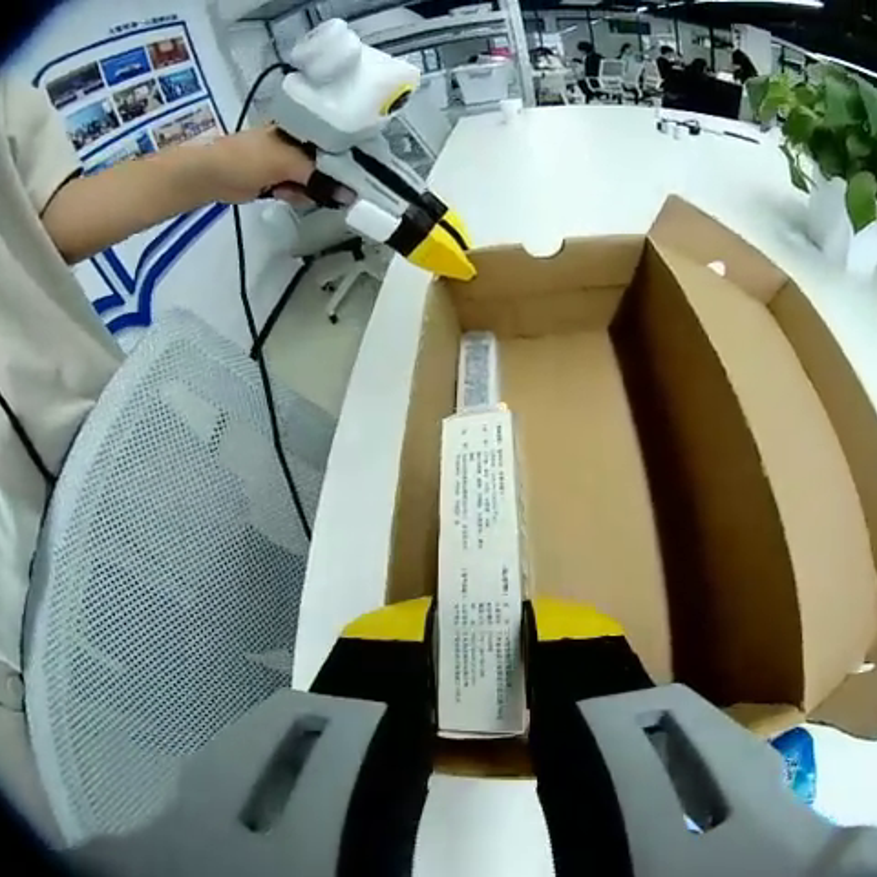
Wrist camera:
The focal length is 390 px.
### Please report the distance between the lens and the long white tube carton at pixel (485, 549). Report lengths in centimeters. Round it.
Somewhere near 12 centimeters.

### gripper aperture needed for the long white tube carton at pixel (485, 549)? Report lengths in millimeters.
Close to 27 millimeters.

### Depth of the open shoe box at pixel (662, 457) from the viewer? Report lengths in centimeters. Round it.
Around 23 centimeters.

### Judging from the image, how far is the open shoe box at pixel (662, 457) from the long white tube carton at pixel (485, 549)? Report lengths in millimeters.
Straight line: 158 millimeters.

